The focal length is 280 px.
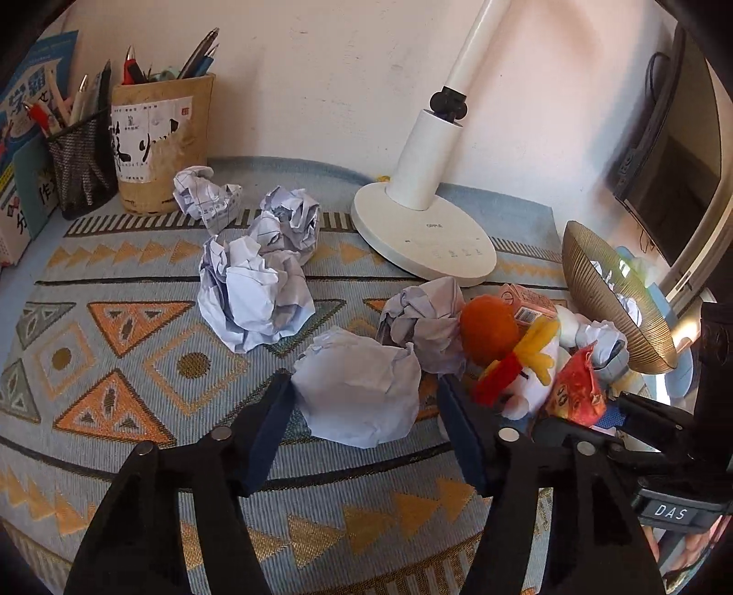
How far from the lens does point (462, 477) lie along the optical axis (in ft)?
0.419

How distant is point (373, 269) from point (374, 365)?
4.74 inches

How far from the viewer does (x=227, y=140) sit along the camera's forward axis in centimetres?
23.5

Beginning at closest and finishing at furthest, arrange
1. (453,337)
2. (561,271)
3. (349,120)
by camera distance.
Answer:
(453,337), (349,120), (561,271)

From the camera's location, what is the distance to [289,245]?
0.540 feet

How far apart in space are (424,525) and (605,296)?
0.265m

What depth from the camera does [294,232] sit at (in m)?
0.169

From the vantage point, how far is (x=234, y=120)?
22.0 cm

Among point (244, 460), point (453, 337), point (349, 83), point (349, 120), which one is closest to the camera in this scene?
point (244, 460)

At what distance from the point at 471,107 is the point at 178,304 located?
0.359 metres

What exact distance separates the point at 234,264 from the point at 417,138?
20.1cm

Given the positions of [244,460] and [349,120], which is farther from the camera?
[349,120]

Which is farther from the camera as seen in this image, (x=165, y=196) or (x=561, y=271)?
(x=561, y=271)

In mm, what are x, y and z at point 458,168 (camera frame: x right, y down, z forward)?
(127, -184, 330)

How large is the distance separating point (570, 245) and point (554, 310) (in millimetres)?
171

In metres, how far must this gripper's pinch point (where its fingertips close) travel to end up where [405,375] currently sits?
0.029

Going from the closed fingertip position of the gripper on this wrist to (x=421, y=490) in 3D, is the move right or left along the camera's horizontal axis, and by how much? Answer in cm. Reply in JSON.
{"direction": "right", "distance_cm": 3.0}

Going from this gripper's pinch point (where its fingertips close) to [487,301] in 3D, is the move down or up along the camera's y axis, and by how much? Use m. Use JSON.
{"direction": "up", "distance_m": 0.037}

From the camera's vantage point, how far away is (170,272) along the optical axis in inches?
6.24

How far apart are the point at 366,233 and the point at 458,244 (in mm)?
92

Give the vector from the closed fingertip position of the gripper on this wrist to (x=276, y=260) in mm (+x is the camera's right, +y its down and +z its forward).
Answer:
(-46, -59, 11)

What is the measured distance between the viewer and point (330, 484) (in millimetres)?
111

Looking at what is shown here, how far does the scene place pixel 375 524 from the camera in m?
0.103

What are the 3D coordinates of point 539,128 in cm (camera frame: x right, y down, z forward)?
(25.4, -25.6, 28.7)

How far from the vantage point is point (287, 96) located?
0.218 meters

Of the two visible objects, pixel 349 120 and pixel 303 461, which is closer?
pixel 303 461

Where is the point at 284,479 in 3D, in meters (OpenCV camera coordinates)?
(-0.036, 0.079, 0.107)
